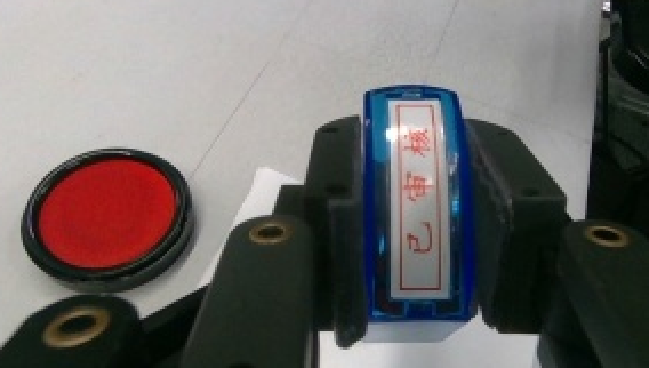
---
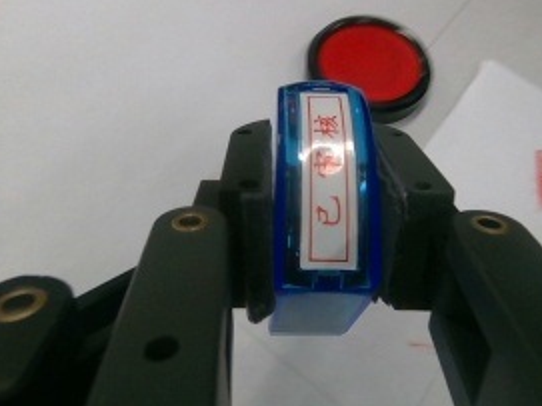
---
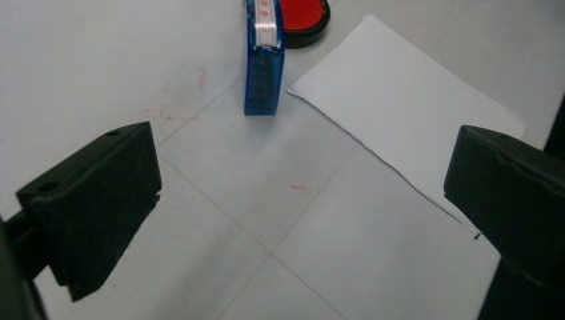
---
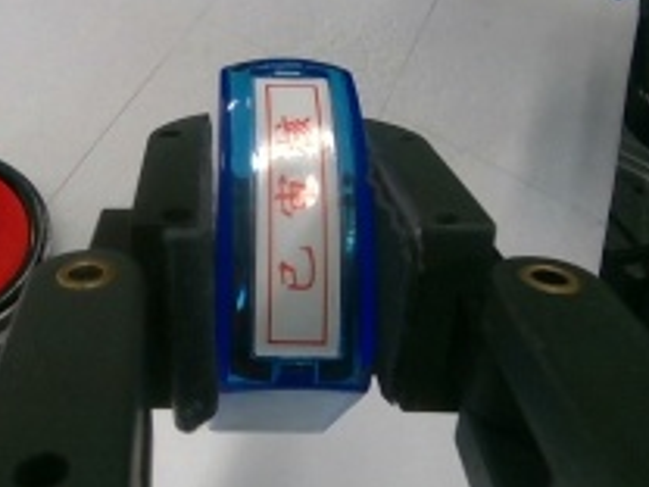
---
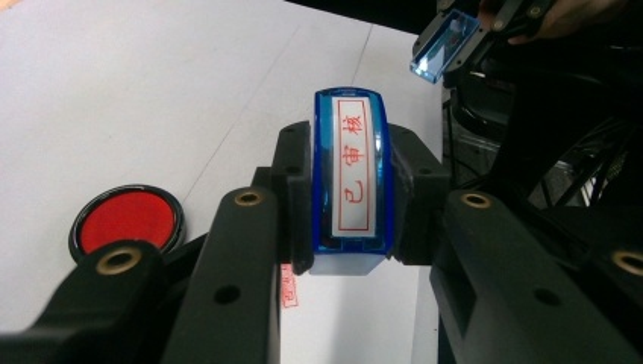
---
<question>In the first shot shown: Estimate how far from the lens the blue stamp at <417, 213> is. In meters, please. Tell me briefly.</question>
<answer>Somewhere near 0.099 m.</answer>
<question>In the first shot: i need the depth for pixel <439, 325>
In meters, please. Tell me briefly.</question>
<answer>Roughly 0.101 m.</answer>
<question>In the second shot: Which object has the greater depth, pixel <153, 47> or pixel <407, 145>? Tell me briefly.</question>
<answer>Probably pixel <153, 47>.</answer>
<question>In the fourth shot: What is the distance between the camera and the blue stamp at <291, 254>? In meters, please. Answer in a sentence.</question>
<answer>The blue stamp at <291, 254> sits about 0.098 m away.</answer>
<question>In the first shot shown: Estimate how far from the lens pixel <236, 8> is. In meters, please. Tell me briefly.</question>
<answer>Roughly 0.333 m.</answer>
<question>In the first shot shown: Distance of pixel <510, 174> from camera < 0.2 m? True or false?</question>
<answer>true</answer>
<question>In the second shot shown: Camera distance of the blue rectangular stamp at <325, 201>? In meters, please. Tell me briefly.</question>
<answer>Close to 0.097 m.</answer>
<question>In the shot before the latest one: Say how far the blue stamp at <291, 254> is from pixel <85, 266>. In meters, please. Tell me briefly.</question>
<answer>0.031 m</answer>
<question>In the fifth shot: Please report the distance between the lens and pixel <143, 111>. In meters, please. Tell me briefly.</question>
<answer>0.299 m or so.</answer>
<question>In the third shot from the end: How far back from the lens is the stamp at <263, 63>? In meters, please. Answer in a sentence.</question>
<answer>It's about 0.150 m away.</answer>
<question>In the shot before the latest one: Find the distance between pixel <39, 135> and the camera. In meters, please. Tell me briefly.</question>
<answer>About 0.241 m.</answer>
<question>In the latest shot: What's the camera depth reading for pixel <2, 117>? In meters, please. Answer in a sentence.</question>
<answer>Pixel <2, 117> sits about 0.271 m away.</answer>
